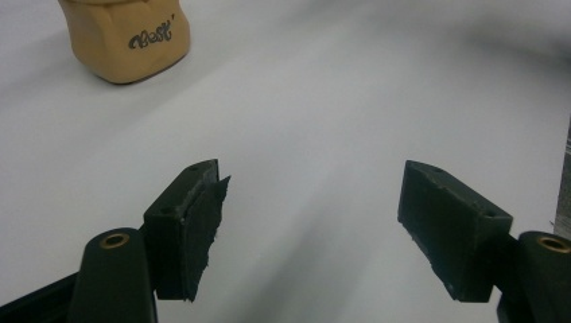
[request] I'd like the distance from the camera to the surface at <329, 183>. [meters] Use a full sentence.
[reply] Looking through the camera, the surface at <329, 183> is about 0.185 m away.
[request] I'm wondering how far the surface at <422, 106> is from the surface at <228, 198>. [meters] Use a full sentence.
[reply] The surface at <228, 198> and the surface at <422, 106> are 0.172 m apart.
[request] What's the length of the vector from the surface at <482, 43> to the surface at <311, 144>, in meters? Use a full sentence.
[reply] The actual distance between the surface at <482, 43> and the surface at <311, 144> is close to 0.243 m.
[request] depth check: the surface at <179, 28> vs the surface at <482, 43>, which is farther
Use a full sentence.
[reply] In this photo, of the surface at <179, 28> and the surface at <482, 43>, the more distant one is the surface at <482, 43>.
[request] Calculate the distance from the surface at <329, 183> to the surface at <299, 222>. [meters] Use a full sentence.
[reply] The straight-line distance between the surface at <329, 183> and the surface at <299, 222> is 0.034 m.
